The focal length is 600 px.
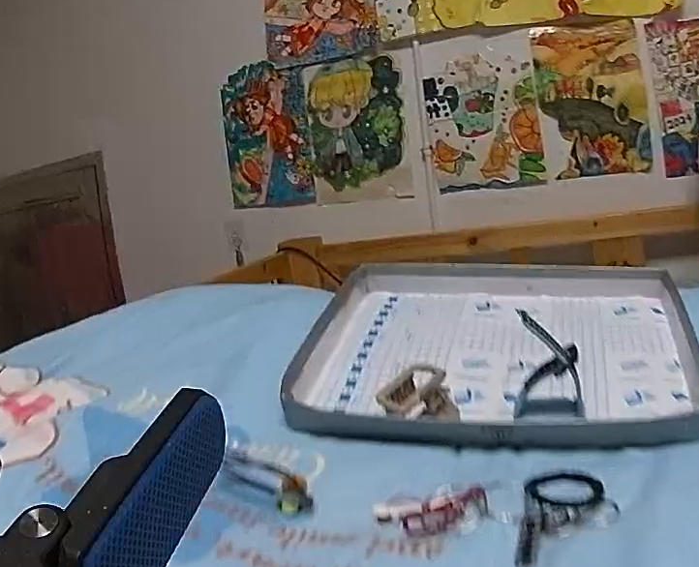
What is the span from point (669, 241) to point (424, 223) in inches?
23.31

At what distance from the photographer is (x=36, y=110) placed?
181.2 centimetres

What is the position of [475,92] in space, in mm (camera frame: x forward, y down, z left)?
(1333, -451, -291)

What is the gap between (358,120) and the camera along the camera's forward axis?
1442 millimetres

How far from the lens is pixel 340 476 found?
17.17 inches

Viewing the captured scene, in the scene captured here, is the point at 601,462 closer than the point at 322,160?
Yes

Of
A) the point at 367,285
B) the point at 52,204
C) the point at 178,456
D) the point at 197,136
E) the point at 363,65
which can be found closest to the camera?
the point at 178,456

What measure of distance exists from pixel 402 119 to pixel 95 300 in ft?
3.872

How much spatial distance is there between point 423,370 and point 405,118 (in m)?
1.009

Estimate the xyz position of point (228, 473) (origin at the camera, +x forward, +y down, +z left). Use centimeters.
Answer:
(43.8, 14.6, 9.6)

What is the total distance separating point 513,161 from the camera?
1.340 meters

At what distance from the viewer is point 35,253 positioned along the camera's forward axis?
1.938m

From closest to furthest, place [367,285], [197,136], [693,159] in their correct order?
[367,285] < [693,159] < [197,136]

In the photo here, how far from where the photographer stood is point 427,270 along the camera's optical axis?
26.74 inches

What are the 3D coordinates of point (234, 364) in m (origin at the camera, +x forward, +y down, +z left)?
(0.580, 0.080, 0.115)

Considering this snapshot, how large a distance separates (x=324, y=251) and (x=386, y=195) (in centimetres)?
20.7

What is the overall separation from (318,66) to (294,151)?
0.743ft

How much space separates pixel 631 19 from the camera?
1.171 m

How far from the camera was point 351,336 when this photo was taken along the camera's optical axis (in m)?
0.624

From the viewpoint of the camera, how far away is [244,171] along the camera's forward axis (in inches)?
62.09

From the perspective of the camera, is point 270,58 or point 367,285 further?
point 270,58

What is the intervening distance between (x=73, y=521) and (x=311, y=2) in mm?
1540

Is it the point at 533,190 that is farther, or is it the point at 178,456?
the point at 533,190
